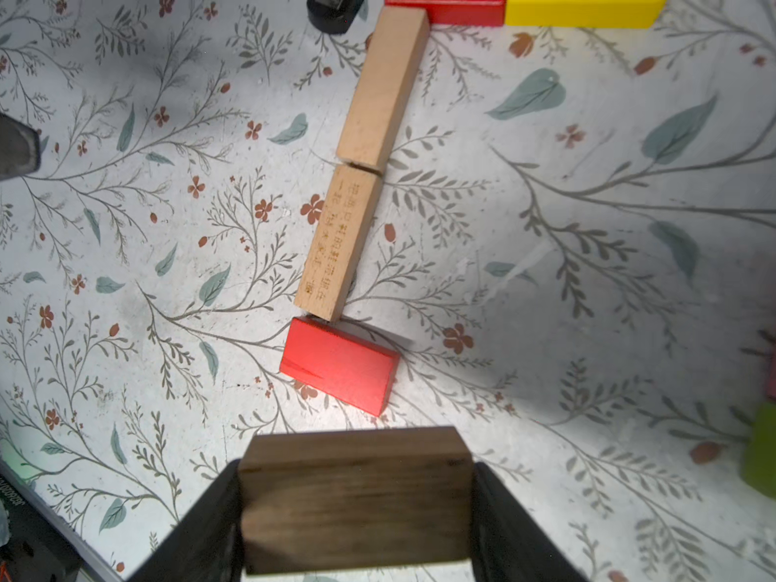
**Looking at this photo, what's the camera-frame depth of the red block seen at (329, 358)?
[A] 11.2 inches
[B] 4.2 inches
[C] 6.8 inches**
C

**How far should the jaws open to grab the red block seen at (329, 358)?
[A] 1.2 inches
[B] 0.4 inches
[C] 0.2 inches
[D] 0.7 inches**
A

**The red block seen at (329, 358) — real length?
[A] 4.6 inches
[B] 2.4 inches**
B

